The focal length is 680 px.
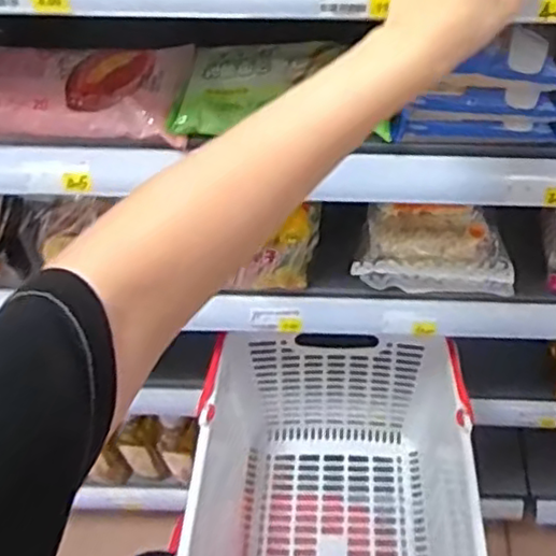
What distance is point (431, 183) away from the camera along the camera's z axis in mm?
595

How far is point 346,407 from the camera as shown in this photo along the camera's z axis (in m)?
1.026

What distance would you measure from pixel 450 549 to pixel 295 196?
2.468 feet

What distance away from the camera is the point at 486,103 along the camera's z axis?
0.524 m

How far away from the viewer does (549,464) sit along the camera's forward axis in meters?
1.310

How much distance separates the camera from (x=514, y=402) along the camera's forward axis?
1.008m

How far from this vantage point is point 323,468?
3.409 ft

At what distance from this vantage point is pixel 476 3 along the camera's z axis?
0.348 meters

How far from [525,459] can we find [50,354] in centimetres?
120.1

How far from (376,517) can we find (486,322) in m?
0.346

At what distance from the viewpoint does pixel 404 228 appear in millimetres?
746

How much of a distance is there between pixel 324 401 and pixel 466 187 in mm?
506

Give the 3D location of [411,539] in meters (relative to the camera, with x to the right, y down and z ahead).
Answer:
(0.181, 0.325, 0.974)

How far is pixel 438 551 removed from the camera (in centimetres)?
96.4

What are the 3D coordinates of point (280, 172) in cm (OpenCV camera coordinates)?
(0.2, -5.4, 33.6)

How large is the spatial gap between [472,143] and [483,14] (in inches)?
8.69

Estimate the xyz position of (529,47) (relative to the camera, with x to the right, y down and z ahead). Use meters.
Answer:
(0.194, -0.175, 0.478)
